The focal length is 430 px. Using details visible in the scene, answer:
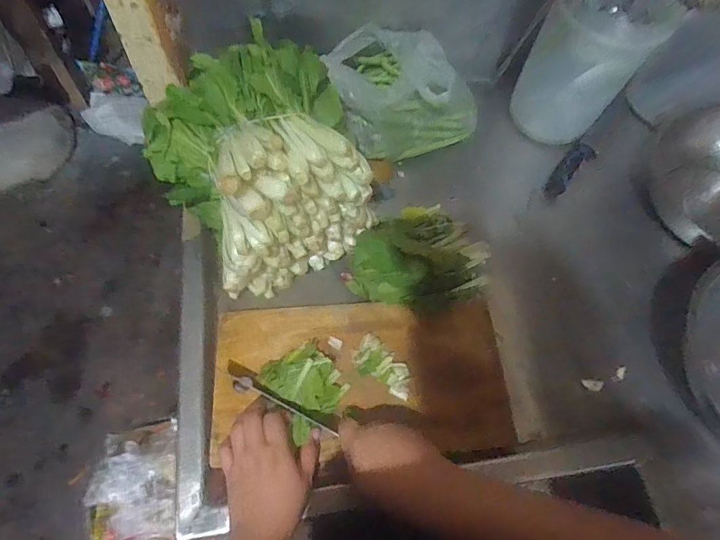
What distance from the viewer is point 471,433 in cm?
48.9

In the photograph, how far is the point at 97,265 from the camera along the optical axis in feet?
4.678

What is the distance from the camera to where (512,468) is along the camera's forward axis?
0.539 meters

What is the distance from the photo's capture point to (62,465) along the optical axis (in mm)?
1144

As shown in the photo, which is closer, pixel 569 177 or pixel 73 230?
pixel 569 177

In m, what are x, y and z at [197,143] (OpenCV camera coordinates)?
(-0.177, -0.138, 0.473)

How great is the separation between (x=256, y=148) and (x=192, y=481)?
0.344m

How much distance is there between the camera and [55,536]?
1.073m

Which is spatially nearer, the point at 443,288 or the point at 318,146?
the point at 318,146

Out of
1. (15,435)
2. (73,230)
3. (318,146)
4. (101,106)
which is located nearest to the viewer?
(318,146)

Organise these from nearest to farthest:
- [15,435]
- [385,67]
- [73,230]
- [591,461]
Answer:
[591,461]
[385,67]
[15,435]
[73,230]

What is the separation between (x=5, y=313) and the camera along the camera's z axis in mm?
1352

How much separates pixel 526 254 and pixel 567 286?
0.073 meters

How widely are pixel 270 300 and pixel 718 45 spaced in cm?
81.4

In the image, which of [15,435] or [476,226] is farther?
[15,435]

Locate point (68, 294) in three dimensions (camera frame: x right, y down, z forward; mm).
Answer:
(-911, 77, 1357)

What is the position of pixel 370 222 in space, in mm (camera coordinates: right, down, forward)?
(13, -61, 554)

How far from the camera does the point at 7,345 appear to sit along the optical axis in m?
1.298

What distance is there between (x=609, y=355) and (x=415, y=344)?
10.42 inches

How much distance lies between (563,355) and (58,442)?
128.6 centimetres

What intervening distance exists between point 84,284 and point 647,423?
1.496 metres

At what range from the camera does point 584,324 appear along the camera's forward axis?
598 mm

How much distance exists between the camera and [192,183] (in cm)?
50.2
